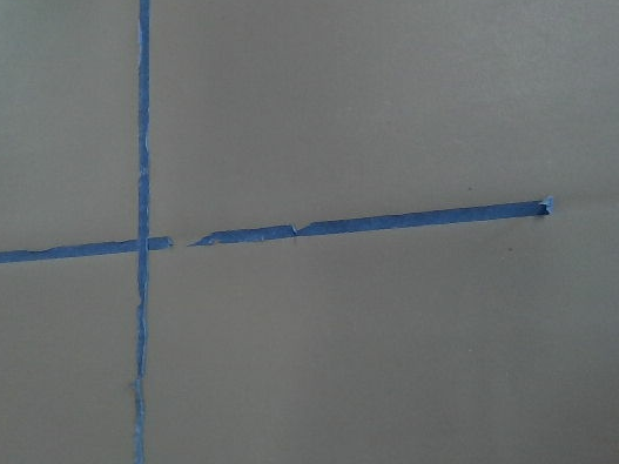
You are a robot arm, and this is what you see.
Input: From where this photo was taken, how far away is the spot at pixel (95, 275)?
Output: 44.1 centimeters.
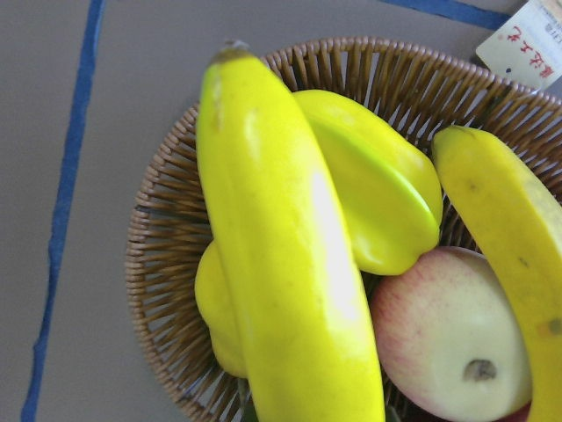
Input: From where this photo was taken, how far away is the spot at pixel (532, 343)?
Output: 16.1 centimeters.
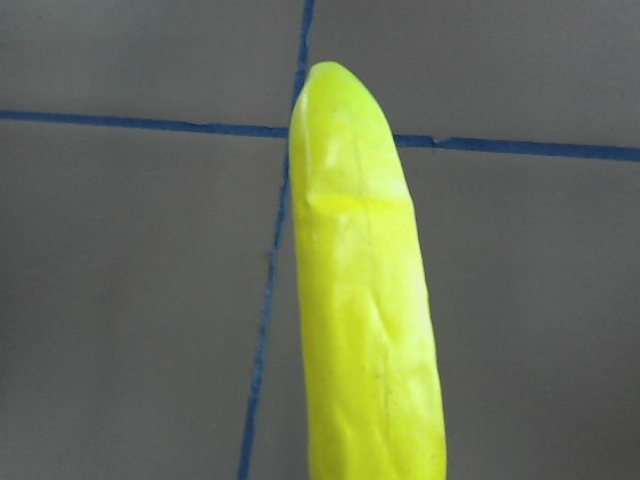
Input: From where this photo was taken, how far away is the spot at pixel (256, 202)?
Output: 47.5 centimeters.
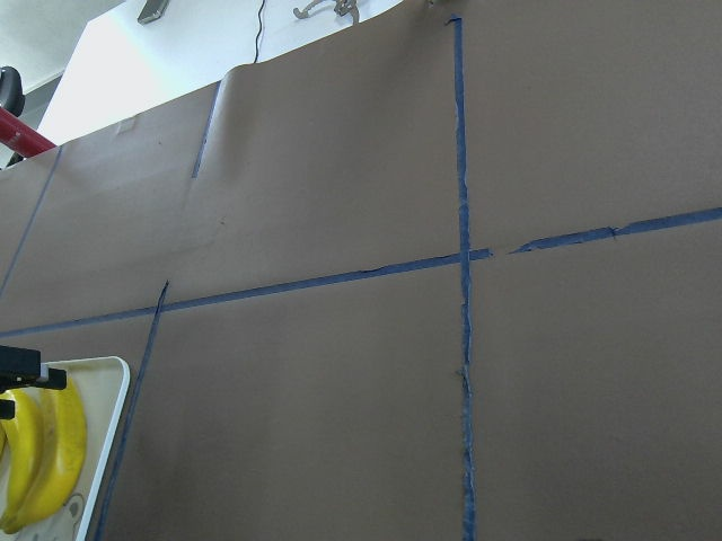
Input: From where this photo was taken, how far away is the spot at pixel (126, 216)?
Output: 79.0 centimeters.
